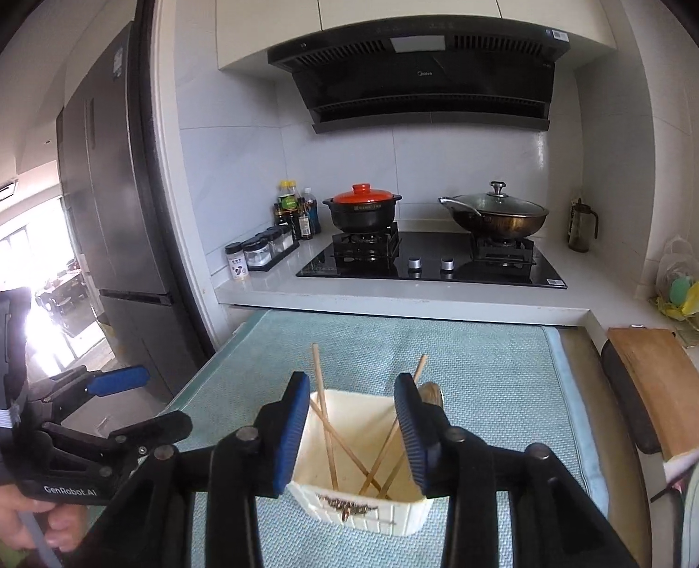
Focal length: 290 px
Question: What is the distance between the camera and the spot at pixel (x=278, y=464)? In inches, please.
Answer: 2.5 inches.

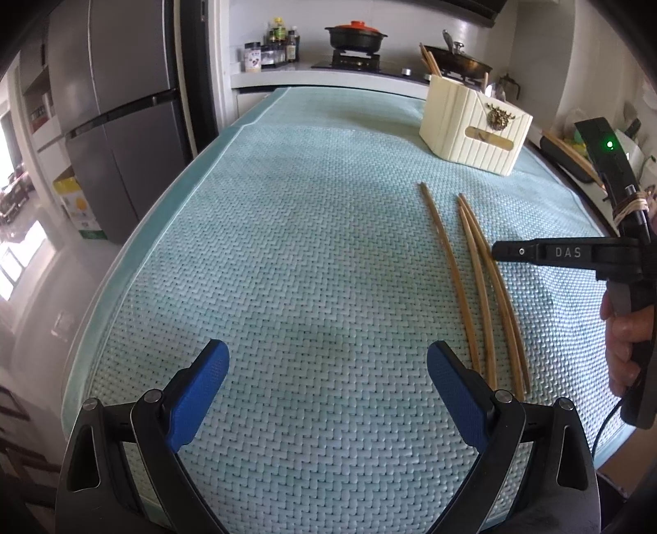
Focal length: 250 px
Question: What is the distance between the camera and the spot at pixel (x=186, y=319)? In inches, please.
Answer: 5.8 inches.

